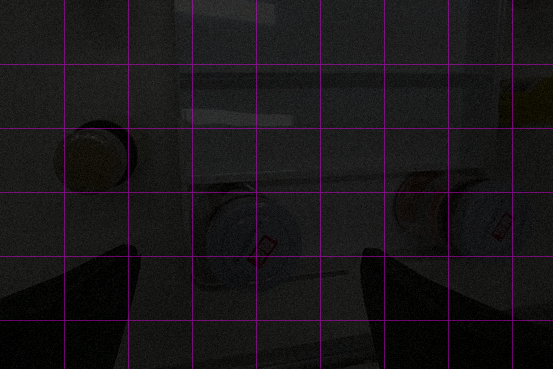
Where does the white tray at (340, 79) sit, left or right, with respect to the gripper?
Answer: right
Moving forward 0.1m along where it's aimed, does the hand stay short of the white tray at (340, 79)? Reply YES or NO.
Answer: YES
